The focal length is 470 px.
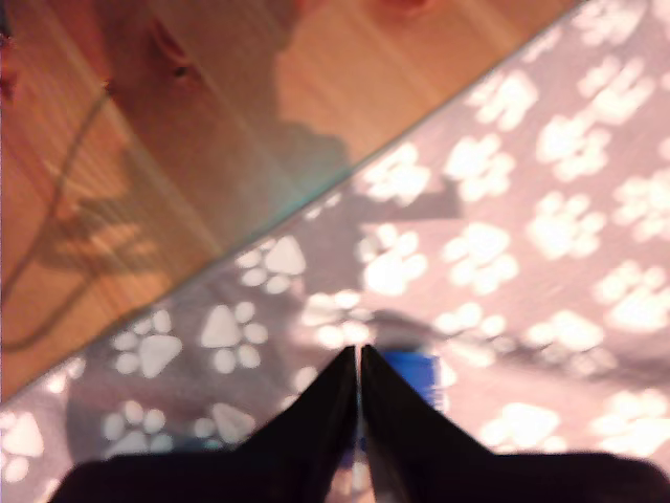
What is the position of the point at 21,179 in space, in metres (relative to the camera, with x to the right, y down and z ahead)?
(-0.164, -0.039, 0.246)

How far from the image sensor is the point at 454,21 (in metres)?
0.257

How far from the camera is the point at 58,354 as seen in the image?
0.735 ft

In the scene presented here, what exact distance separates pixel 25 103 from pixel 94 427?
17.5cm

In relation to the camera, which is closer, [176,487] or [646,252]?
[176,487]

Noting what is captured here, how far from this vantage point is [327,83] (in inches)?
9.90

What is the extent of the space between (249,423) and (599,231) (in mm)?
184

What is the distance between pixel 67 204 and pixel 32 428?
4.22 inches

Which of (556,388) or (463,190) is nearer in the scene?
(556,388)

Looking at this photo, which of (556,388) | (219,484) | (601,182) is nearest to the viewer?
(219,484)

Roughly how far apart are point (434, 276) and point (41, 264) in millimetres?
193

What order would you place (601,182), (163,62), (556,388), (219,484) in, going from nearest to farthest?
(219,484) → (556,388) → (601,182) → (163,62)

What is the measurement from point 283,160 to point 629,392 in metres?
0.192

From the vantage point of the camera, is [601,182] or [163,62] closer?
[601,182]

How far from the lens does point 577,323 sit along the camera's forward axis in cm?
21.6

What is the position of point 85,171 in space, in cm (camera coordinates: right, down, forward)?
(-13.0, -4.3, 24.5)

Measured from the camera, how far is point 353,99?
0.816 feet

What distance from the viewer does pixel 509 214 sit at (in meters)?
0.228

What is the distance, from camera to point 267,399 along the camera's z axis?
0.207 meters

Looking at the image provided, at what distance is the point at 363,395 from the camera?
0.109 meters

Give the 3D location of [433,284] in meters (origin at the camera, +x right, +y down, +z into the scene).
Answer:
(0.045, 0.014, 0.222)

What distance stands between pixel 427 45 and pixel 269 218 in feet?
0.414

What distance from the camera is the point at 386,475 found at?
0.282 feet
